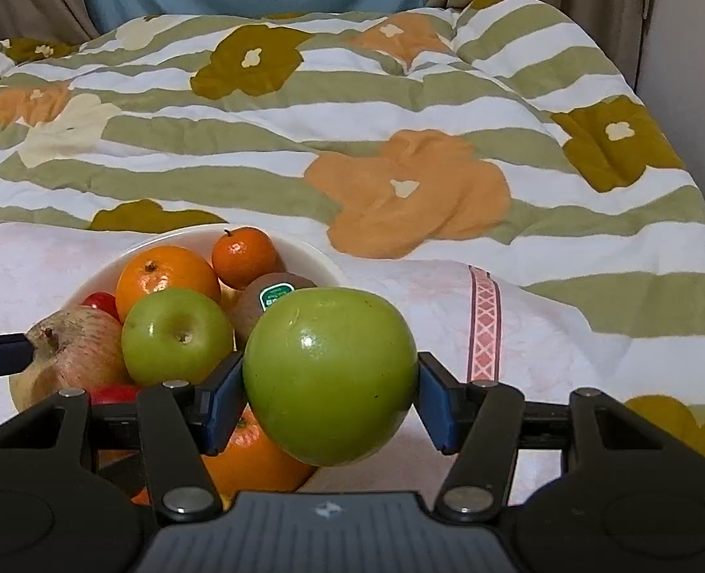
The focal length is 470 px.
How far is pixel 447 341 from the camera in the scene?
0.866 ft

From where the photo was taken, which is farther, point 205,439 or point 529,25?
point 529,25

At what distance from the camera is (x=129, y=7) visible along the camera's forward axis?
1.31 m

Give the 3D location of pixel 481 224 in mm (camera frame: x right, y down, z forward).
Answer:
(162, -76, 579)

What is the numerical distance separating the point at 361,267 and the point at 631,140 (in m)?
0.56

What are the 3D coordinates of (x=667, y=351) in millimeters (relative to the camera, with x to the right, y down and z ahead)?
(330, 74, 418)

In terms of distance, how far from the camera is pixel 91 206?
0.69m

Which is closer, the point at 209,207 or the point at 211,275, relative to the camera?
the point at 211,275

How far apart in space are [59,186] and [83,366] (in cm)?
72.3

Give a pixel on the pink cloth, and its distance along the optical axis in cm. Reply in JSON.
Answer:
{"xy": [454, 303], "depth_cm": 28.2}

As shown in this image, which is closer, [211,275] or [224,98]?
[211,275]

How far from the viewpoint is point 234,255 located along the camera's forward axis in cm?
25.9

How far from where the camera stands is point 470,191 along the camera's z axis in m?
0.60

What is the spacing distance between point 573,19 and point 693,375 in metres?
1.05

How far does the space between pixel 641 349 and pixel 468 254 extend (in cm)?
23.6

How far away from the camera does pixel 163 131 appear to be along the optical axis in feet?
2.51

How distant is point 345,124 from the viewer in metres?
0.72

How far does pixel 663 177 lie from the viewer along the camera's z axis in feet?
1.77
